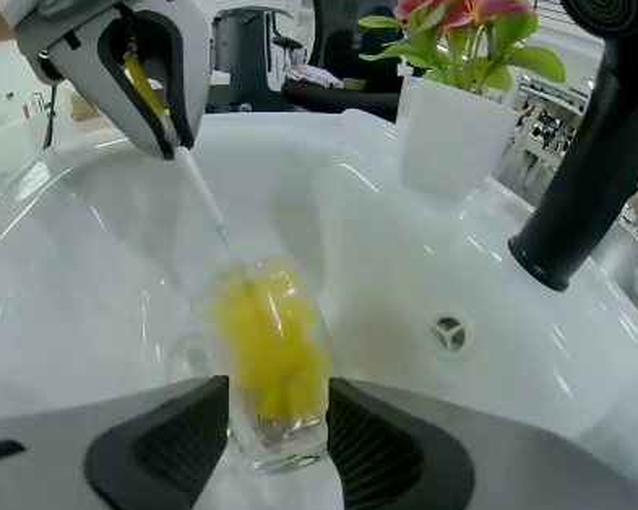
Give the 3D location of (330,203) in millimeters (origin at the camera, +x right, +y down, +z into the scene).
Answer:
(10, -45, 215)

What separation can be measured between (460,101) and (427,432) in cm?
15.7

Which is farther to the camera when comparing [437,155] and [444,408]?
[437,155]

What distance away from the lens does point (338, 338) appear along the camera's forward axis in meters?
0.183

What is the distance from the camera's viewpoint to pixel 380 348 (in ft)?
0.502

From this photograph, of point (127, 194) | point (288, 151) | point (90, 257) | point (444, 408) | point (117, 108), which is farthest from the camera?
point (288, 151)

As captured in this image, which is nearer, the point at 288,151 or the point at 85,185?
the point at 85,185

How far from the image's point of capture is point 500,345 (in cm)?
10.4

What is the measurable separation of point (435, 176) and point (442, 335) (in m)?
0.100

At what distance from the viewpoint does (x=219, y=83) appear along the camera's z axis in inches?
30.05

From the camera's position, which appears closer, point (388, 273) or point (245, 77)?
point (388, 273)

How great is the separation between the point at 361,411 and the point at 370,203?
14.3cm

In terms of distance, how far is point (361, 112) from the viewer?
0.324 m

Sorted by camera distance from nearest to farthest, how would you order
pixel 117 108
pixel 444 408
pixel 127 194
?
pixel 444 408 < pixel 117 108 < pixel 127 194

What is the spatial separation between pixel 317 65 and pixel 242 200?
1.227 metres

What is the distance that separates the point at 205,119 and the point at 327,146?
6.01 inches

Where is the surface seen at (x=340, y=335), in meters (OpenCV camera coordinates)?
(0.017, 0.061, 0.182)

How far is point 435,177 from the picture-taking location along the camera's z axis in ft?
0.512

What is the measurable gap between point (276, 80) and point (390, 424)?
2389 millimetres

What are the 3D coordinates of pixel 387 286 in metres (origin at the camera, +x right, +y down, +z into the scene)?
(0.045, 0.021, 0.160)

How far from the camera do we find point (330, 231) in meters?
0.211

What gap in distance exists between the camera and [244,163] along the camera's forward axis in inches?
8.40

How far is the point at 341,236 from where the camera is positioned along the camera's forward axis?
0.201m
